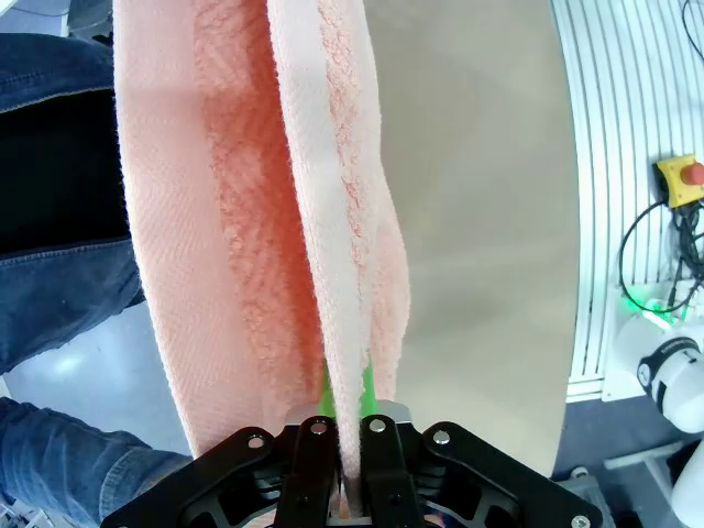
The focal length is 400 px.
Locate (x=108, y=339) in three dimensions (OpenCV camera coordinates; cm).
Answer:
(-126.4, 35.7, 179.2)

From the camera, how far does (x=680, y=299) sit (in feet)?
1.840

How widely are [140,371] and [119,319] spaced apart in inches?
11.38

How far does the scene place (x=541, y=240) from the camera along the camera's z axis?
488mm

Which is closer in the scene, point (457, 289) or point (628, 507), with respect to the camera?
point (457, 289)

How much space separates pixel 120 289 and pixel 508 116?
58.3cm

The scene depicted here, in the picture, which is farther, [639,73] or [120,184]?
[639,73]

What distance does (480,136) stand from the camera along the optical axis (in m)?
0.468

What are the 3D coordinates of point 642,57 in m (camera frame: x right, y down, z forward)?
(0.520, -0.379, 0.498)

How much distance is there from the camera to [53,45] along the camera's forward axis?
0.333m

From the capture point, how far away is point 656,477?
1399 millimetres

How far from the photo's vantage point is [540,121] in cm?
44.7

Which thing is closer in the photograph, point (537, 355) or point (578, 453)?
point (537, 355)

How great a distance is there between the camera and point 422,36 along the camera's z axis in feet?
1.459

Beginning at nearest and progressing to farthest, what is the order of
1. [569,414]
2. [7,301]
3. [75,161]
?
[7,301]
[75,161]
[569,414]

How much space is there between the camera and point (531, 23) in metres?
0.412

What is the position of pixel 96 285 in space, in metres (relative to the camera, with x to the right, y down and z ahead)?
(-0.335, 0.019, 0.450)

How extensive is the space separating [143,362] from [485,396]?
176.6 cm

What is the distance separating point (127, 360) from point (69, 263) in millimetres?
1704

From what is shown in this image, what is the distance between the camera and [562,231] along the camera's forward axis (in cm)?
47.9

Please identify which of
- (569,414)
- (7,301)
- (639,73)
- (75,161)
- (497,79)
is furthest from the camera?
(569,414)

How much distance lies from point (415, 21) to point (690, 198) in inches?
20.92

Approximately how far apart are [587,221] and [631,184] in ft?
0.373
